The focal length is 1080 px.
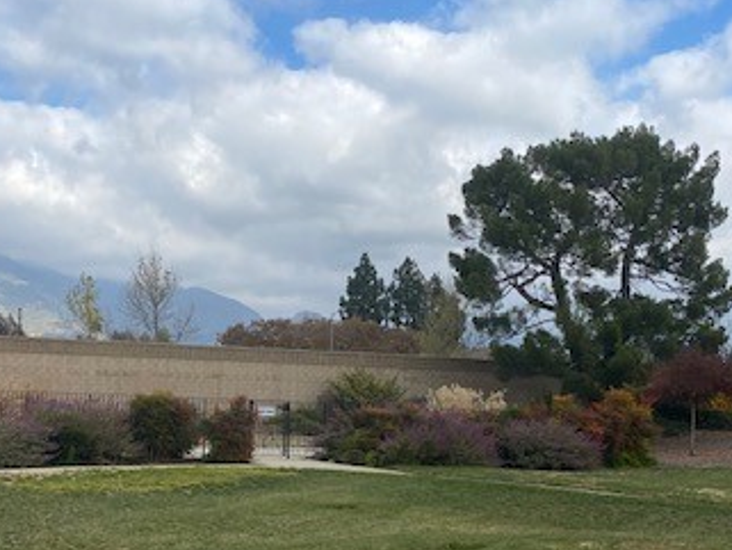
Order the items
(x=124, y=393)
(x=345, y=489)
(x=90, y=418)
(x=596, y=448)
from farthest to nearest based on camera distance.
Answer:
1. (x=124, y=393)
2. (x=596, y=448)
3. (x=90, y=418)
4. (x=345, y=489)

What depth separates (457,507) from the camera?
14.3 m

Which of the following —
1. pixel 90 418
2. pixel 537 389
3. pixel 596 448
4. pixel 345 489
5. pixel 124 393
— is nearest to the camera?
pixel 345 489

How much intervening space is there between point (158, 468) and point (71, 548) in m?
10.2

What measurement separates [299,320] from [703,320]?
28.6 meters

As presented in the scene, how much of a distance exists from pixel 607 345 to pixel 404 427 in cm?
1340

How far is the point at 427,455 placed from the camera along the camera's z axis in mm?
23468

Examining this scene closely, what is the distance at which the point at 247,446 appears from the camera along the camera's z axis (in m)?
23.0

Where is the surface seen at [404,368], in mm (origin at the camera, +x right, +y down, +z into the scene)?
(1305, 3218, 36936)

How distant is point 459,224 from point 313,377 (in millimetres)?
7711

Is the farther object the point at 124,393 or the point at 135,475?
the point at 124,393

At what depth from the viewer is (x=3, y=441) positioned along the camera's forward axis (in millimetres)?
19422

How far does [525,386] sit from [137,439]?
19915mm

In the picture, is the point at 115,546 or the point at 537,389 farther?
the point at 537,389

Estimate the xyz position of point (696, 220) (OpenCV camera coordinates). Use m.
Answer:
(11.29, -1.84, 37.82)

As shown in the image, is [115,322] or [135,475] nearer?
[135,475]

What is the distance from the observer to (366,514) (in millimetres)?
13050

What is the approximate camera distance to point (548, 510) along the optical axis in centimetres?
1445

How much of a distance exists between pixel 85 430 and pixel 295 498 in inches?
303

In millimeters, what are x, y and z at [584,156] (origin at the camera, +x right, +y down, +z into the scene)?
(7356, -3977, 37117)

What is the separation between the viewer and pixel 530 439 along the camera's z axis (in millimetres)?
24502

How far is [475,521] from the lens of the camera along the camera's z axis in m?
12.6

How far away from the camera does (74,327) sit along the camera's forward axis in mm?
53062
